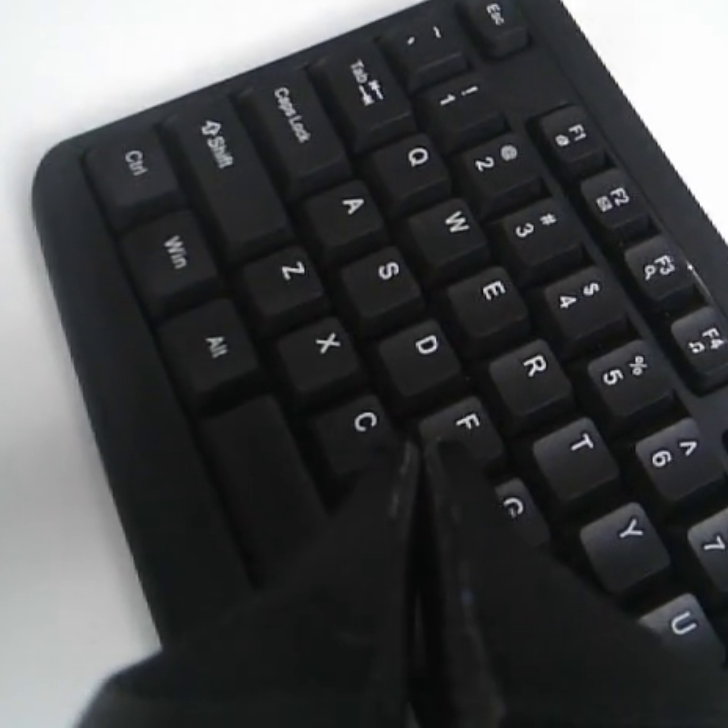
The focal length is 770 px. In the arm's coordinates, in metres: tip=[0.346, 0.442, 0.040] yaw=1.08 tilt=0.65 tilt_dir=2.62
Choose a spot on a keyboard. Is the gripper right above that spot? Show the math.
Keyboard: at (382, 273)
Going straight down, the gripper lands at: (409, 541)
Gap right in the image ≈ -0.007 m
Gap up in the image ≈ 0.056 m
Image right, in the arm's axes = (cos(yaw), sin(yaw)) = (cos(1.08), sin(1.08)) = (0.471, 0.882)
Image up, in the arm's axes = (-sin(yaw), cos(yaw)) = (-0.882, 0.471)
Move = gap right * image right + gap up * image up = -0.007 * (0.471, 0.882) + 0.056 * (-0.882, 0.471) = (-0.053, 0.020) m
Target = tip + move = (0.346, 0.442) + (-0.053, 0.020) = (0.293, 0.462) m
Length of the move = sqrt((-0.053)^2 + 0.020^2) = 0.057 m
Lined up (within 0.02 m)? 0.057 >= 0.02, so no
